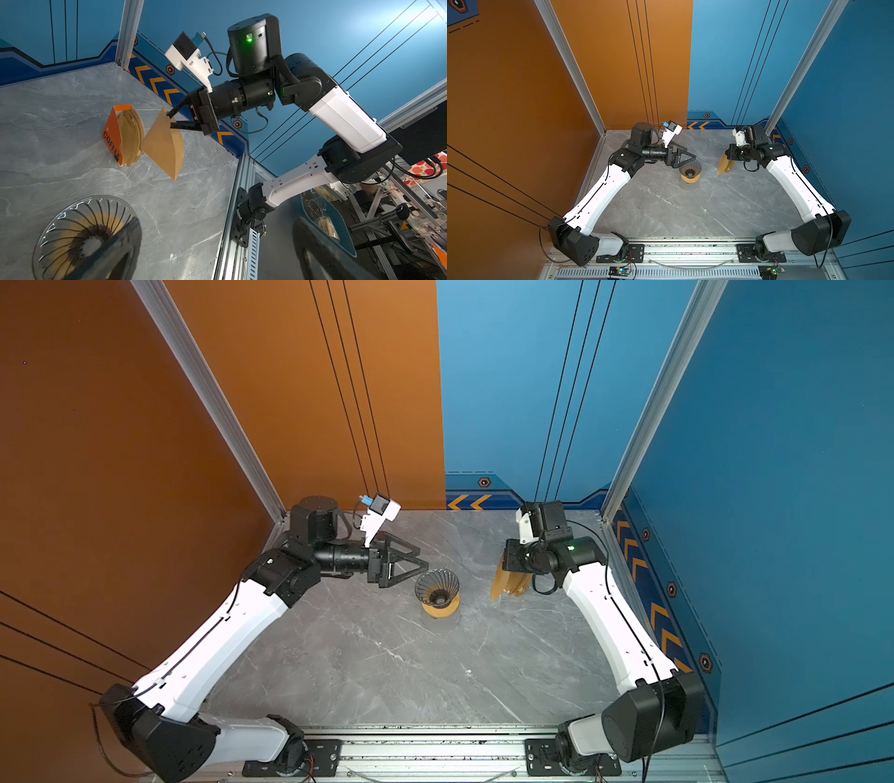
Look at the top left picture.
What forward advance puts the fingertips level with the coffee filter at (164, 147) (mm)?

196 mm in the pointing direction.

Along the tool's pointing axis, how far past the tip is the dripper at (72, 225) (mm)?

Approximately 91 mm.

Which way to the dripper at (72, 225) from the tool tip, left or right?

The dripper at (72, 225)? left.

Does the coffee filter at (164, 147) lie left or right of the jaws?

Pretty sure it's left.

